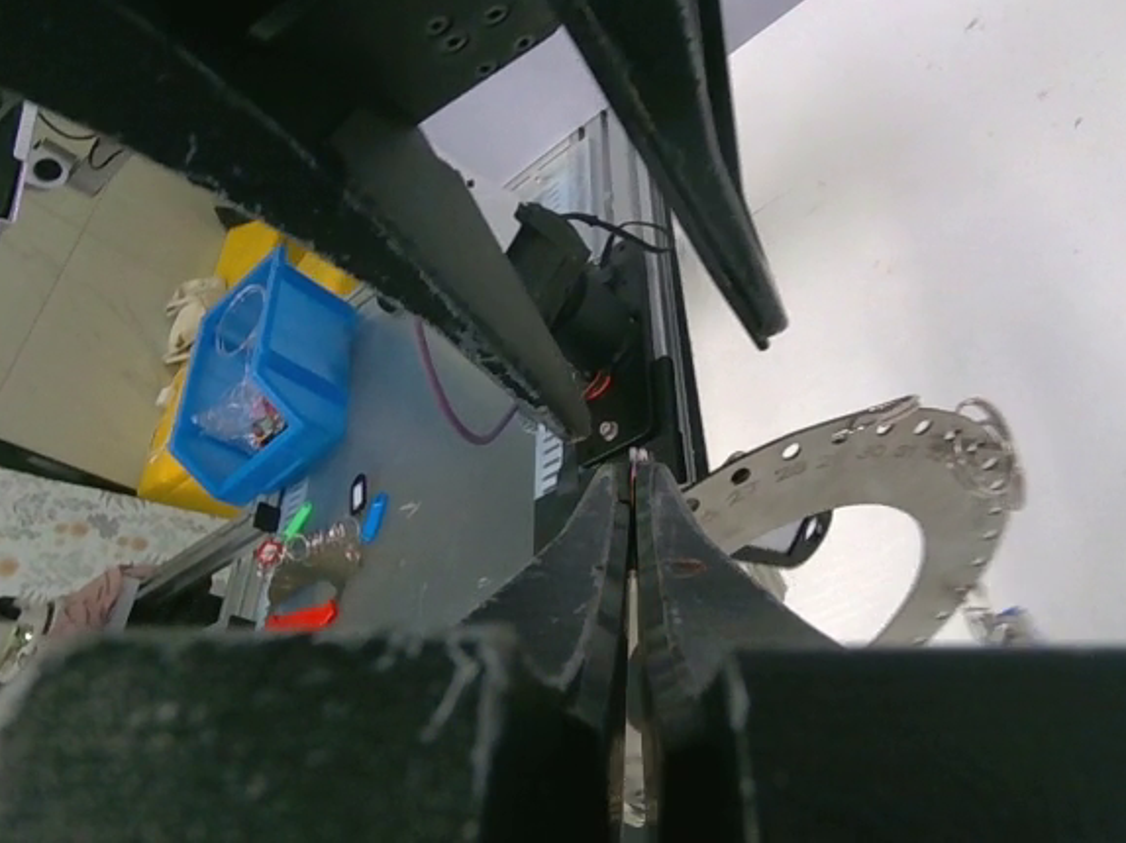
Let's figure out how wide the blue bin is. 242 mm
